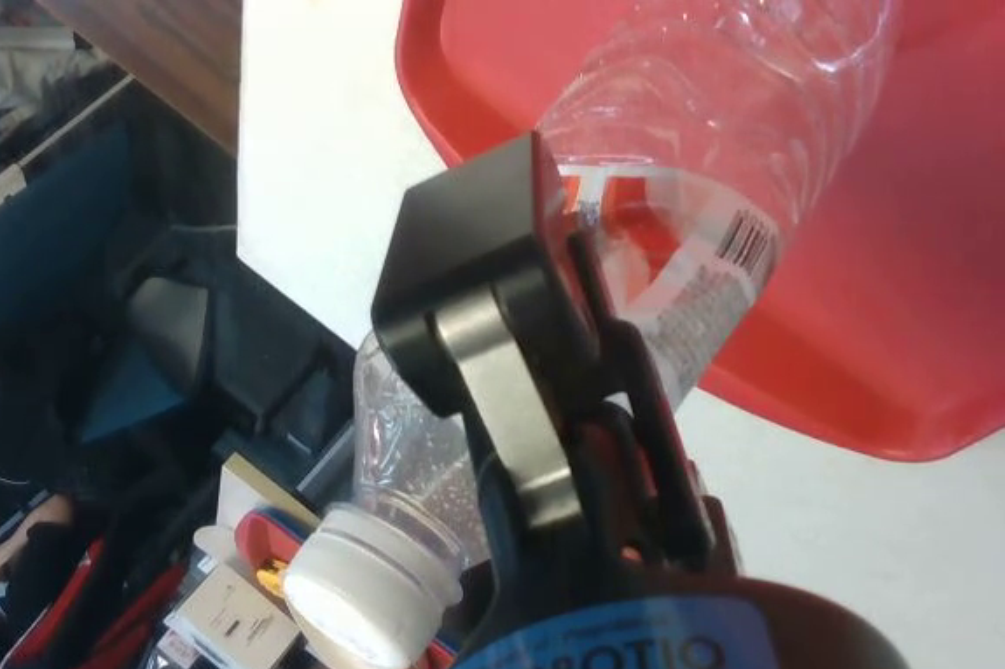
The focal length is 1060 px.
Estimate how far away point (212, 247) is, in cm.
255.3
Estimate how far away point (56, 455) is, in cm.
204.4
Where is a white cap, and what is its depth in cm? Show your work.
Position in the image: (362, 580)
Edges: (303, 543), (436, 633)
Size in the image = sqrt((436 - 303)**2 + (633 - 543)**2) = 161 px
True size ~ 4.8 cm
Distance from the camera = focal length * true size / size in the image = 1060 * 4.8 / 161 = 31.6 cm
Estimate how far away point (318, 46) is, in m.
0.461
